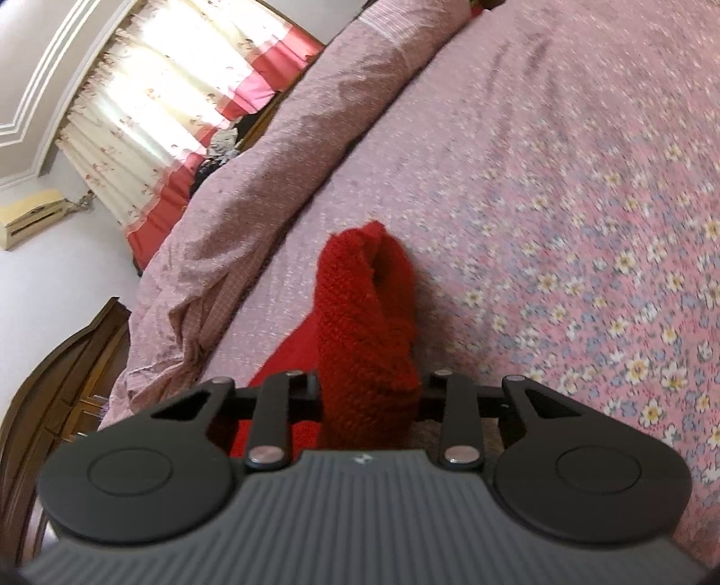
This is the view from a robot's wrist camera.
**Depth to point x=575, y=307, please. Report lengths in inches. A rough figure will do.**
5 inches

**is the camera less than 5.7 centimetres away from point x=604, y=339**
No

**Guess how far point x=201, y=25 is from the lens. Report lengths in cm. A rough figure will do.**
184 centimetres

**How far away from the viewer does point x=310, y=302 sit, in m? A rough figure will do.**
0.39 metres

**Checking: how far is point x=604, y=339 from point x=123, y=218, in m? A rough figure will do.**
3.06 metres

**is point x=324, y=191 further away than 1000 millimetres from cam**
No

